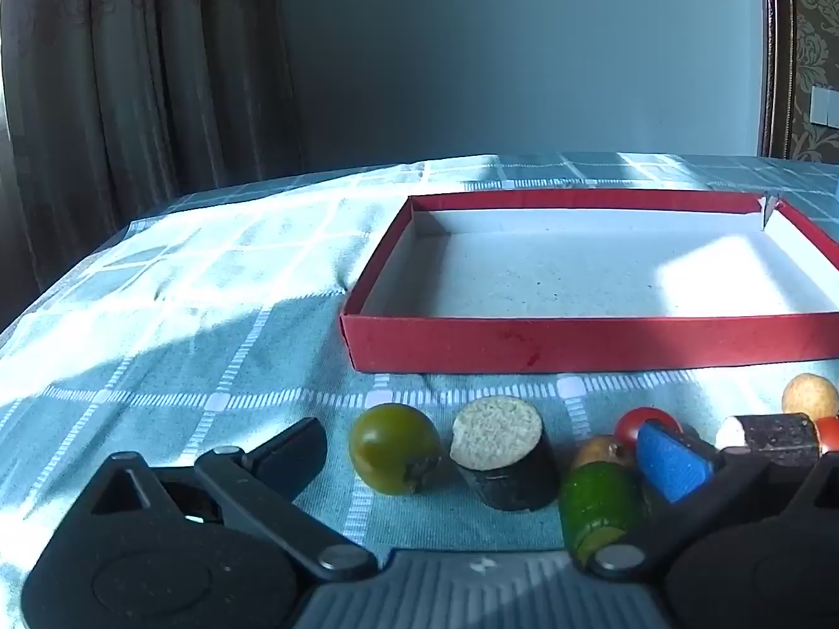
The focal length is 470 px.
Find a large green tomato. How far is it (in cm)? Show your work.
Position in the image: (395, 447)
Opposite edges: (356, 420), (428, 474)
Span in the image = sqrt((428 - 356)**2 + (474 - 420)**2) = 90 px
True span ~ 3.2 cm
Distance from the camera = focal length * true span / span in the image = 470 * 3.2 / 90 = 16.7 cm
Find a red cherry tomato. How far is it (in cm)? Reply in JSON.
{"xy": [627, 419], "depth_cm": 17.2}
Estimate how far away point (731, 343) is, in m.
0.21
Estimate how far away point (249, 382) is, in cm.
22.7
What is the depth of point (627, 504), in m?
0.13
